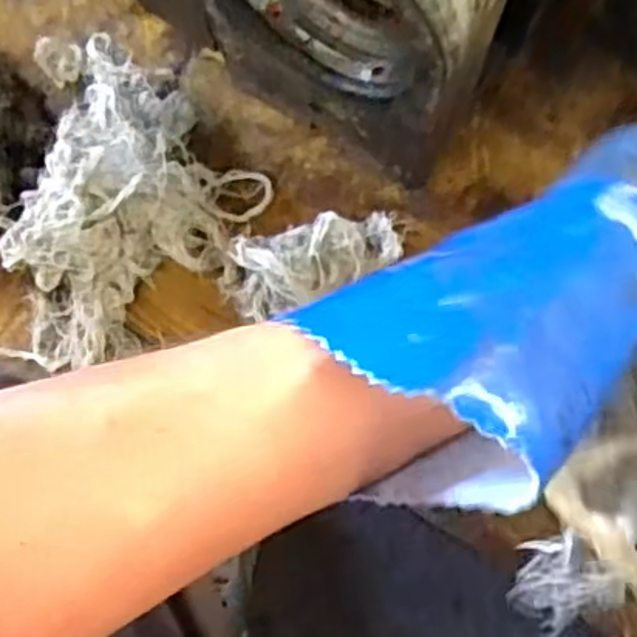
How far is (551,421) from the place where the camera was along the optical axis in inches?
9.21

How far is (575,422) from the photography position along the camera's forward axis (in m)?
0.24

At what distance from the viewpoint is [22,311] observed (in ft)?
2.69

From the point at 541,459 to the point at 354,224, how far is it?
1.892ft

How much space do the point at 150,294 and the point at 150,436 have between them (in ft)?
1.94

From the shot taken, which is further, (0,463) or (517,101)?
(517,101)

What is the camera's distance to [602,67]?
2.768 ft

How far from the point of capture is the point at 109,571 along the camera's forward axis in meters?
0.24

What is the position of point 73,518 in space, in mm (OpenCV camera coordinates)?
(-67, 54, 232)

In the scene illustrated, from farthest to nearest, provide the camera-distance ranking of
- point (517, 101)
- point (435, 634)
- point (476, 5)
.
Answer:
point (517, 101) > point (435, 634) > point (476, 5)

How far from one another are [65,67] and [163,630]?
0.63 metres

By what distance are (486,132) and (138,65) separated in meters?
0.34

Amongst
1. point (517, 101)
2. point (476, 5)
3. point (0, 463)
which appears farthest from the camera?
point (517, 101)

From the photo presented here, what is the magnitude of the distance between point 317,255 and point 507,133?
22.1 centimetres

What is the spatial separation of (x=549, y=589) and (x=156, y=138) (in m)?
0.53

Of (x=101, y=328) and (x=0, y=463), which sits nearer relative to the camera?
(x=0, y=463)

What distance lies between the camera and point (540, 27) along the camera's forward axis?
0.82m

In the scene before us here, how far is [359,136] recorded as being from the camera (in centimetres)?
79.0

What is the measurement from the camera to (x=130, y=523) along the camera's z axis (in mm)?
241

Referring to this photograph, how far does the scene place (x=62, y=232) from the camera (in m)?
0.76

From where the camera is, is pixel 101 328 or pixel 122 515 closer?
pixel 122 515

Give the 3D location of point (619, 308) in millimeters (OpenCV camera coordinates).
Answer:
(87, -2, 262)

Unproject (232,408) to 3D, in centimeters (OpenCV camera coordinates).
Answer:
(-2.5, 2.6, 25.0)
